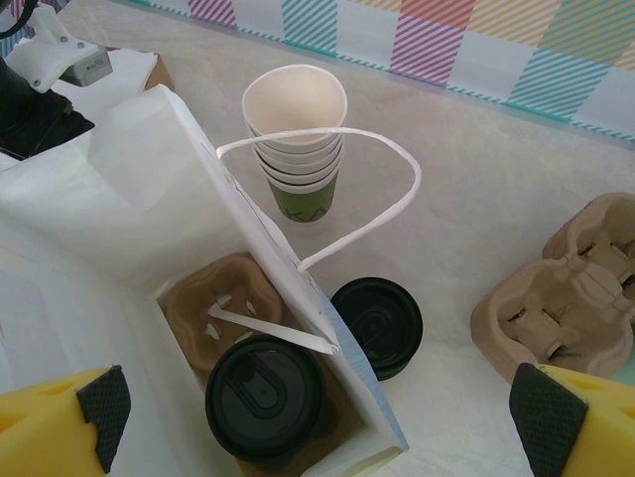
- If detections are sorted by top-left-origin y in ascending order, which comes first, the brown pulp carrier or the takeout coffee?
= the brown pulp carrier
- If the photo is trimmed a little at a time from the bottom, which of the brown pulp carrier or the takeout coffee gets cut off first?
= the takeout coffee
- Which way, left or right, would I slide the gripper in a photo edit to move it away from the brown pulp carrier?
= right
